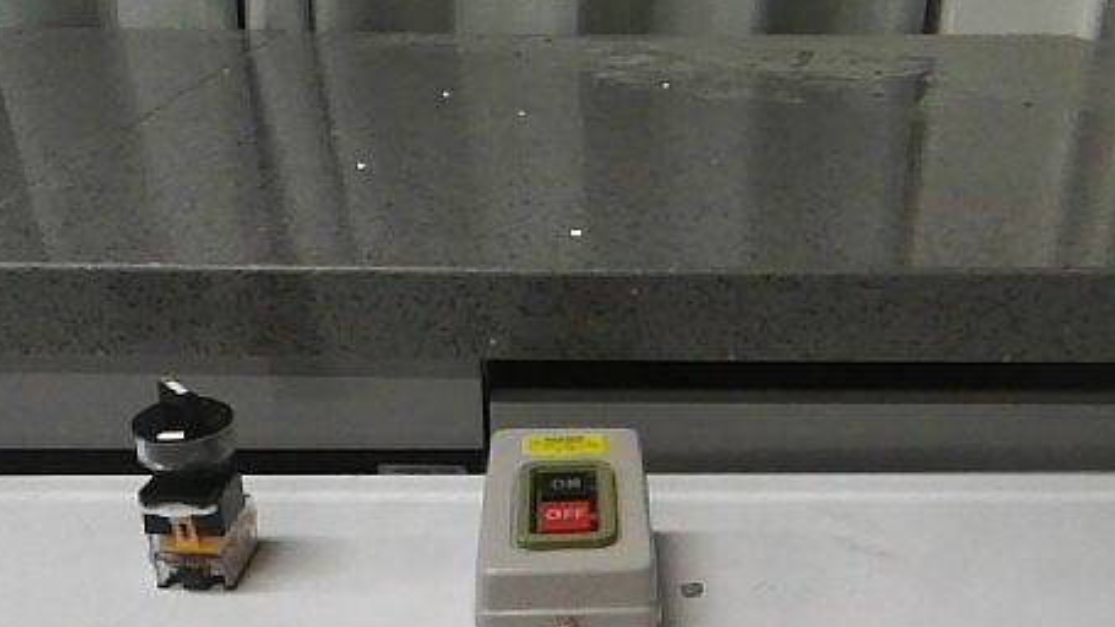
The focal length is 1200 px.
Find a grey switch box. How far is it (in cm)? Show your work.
Pixel: (569, 571)
Endpoints: (479, 559), (655, 559)
Apparent span = 655 - 479 = 176 px
Actual span ≈ 5.6 cm
Depth = focal length · actual span / apparent span = 1200 · 5.6 / 176 = 38.2 cm
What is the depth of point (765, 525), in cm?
49.5
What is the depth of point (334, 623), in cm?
43.3
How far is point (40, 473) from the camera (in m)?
0.535
